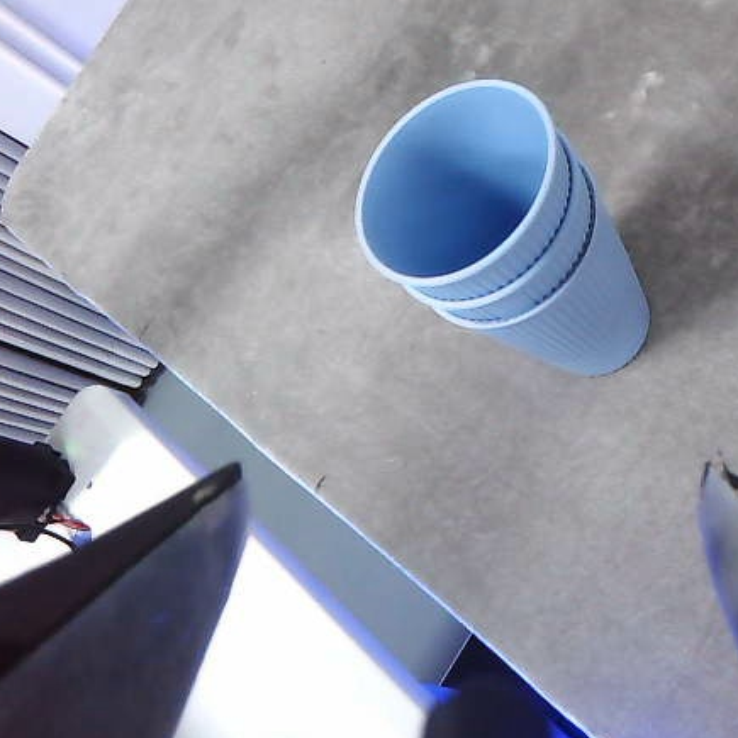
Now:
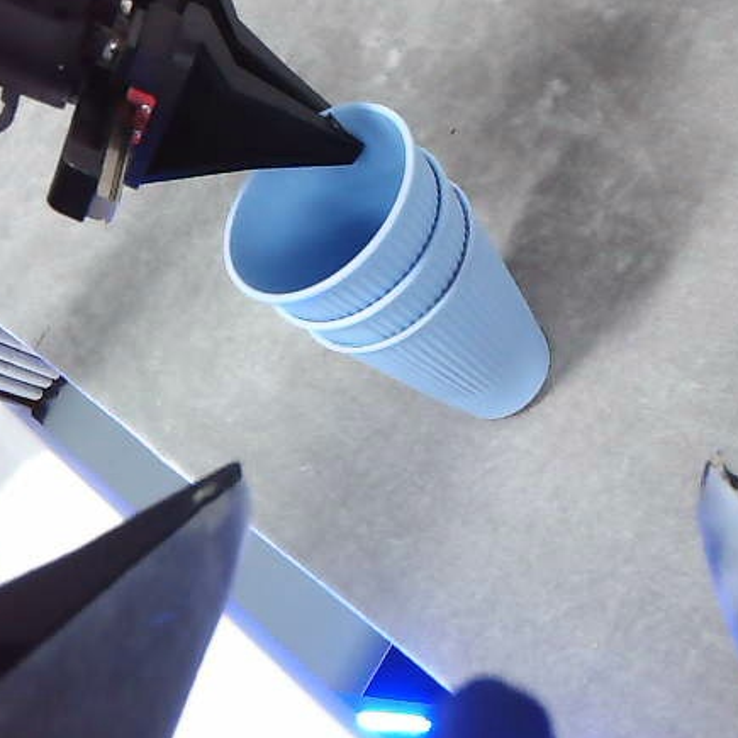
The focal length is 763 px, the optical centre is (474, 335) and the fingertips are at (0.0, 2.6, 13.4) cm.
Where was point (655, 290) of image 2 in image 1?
out of view
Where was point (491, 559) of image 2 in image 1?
[576, 557]
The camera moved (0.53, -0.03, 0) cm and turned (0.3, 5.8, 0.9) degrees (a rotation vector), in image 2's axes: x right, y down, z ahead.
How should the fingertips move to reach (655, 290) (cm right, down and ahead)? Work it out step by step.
In image 1: out of view, so can't triangulate
Estimated depth ≈ 36.7 cm
Right of the camera = (x − centre x) × depth ÷ focal length = (655 − 474) × 36.7 ÷ 763 = 8.7 cm
Down from the camera = (y − centre y) × depth ÷ focal length = (290 − 335) × 36.7 ÷ 763 = -2.2 cm
From the fingertips = (right, down, depth) − fingertips = (8.7, -2.2, 36.7) − (0.0, 2.6, 13.4) = (8.7, -4.8, 23.3) cm
Is that point where the fingertips would close? no
